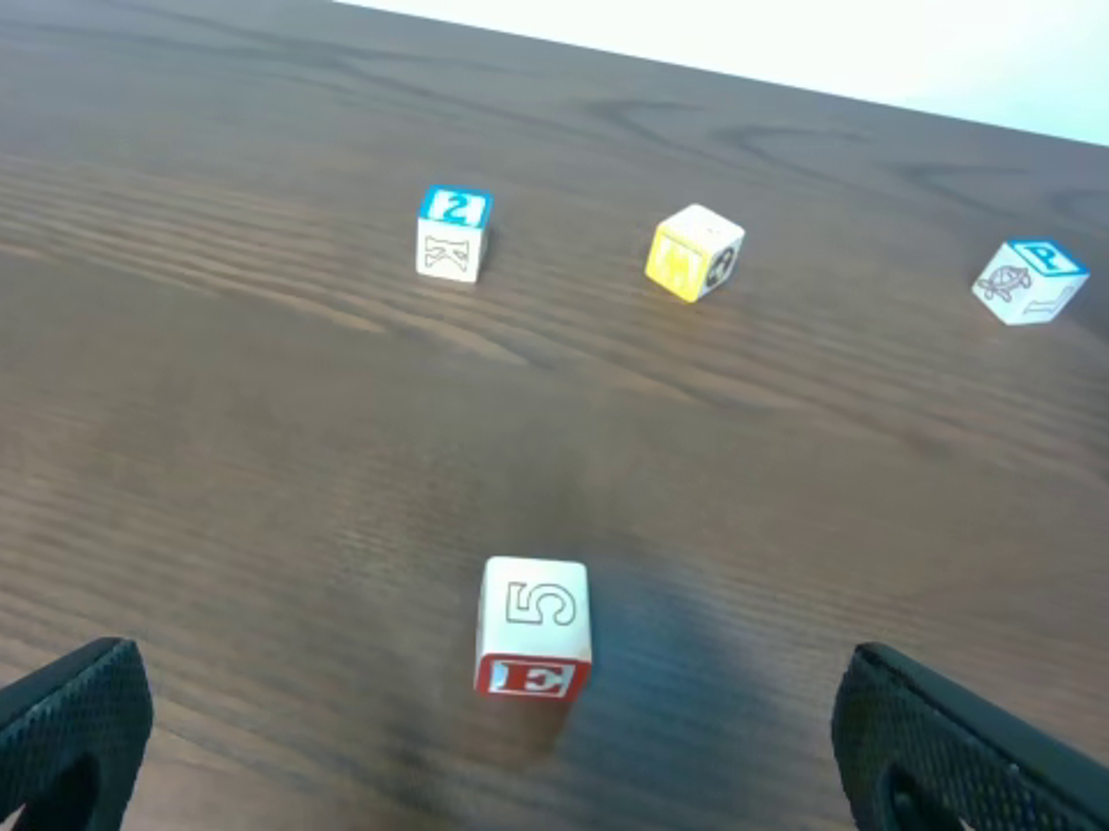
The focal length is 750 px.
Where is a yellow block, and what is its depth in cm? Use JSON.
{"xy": [694, 250], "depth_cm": 34.0}
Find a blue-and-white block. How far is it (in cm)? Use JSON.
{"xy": [1029, 278], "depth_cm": 35.3}
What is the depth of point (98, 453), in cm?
26.6
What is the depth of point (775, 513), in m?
0.28
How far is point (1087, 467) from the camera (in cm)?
30.9
